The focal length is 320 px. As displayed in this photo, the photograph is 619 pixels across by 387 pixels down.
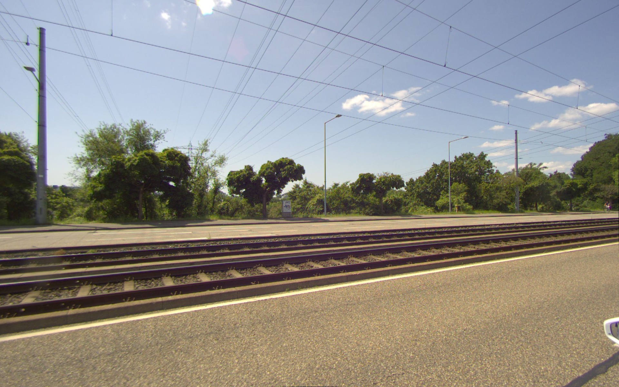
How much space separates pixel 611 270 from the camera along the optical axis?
6.43 meters

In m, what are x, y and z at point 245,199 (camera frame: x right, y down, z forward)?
(-5.73, 0.28, 27.38)

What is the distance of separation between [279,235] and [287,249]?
10.9 ft

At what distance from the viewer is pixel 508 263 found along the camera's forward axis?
6.90m

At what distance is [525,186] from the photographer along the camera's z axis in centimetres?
4839

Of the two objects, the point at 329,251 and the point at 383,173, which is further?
the point at 383,173

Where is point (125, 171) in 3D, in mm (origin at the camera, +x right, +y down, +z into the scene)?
(-12255, -1564, 20887)

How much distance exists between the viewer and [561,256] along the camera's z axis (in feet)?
25.5

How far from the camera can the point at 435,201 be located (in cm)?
4348

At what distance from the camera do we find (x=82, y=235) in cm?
1248

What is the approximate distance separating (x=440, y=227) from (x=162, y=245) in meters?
12.4

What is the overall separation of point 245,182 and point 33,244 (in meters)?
16.9

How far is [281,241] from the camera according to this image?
11.1 m

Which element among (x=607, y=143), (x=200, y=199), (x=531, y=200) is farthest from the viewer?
(x=607, y=143)

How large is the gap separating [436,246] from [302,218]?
1492 cm

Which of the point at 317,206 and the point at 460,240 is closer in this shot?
the point at 460,240

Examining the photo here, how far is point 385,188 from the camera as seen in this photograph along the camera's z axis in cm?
3347

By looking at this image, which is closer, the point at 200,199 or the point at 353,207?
the point at 200,199

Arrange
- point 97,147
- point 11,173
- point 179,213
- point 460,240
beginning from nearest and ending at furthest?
point 460,240
point 11,173
point 97,147
point 179,213

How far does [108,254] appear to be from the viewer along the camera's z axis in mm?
8555

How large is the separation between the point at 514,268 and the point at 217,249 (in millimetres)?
6963

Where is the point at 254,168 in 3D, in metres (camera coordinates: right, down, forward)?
(-4.77, -2.21, 26.31)

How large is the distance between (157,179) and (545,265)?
22.5 meters
